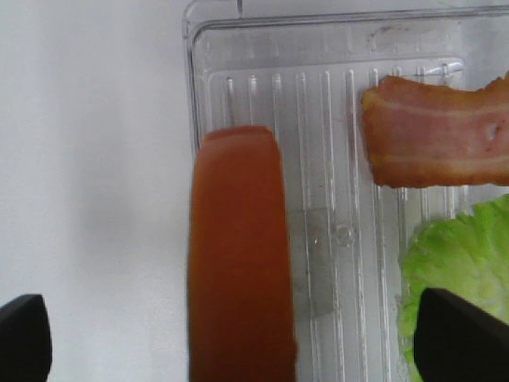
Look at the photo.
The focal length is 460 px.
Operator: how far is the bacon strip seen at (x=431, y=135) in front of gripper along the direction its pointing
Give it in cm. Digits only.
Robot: 10
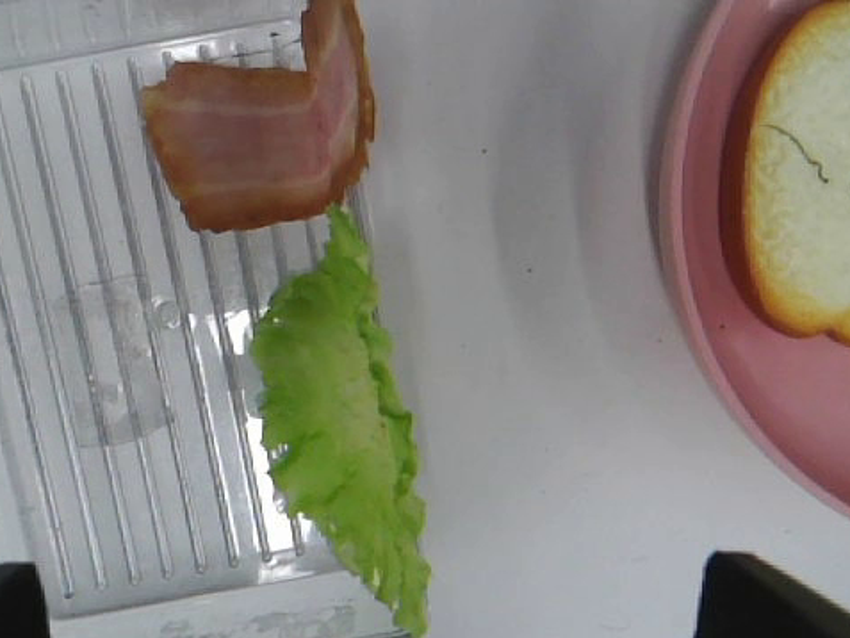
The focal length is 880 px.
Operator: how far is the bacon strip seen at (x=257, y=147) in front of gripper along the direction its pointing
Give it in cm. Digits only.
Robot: 17
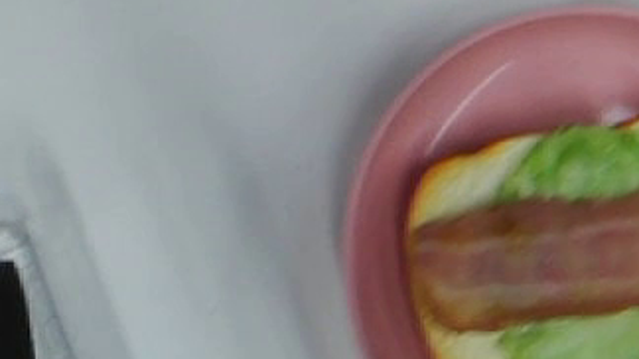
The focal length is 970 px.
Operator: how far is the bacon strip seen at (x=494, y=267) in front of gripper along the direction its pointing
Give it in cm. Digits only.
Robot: 20
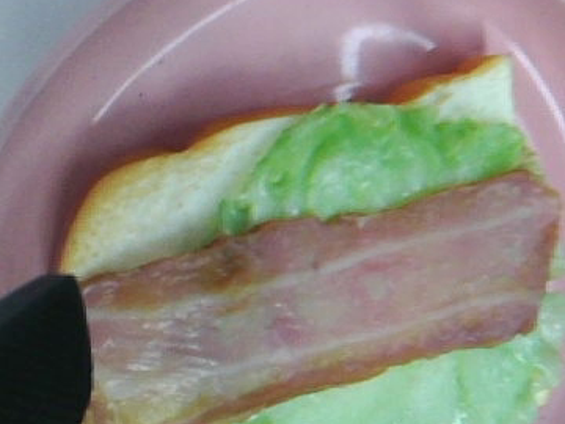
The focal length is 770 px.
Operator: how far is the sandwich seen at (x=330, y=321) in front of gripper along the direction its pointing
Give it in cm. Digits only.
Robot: 7
